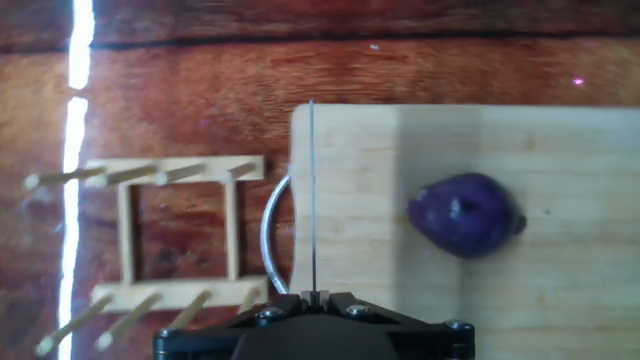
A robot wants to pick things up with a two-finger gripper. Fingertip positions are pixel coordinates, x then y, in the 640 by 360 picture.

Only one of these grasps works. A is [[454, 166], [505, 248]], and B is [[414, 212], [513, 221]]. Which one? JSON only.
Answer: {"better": "A", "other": "slips"}

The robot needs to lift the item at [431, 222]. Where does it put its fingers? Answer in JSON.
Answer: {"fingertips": [[436, 176], [491, 257]]}

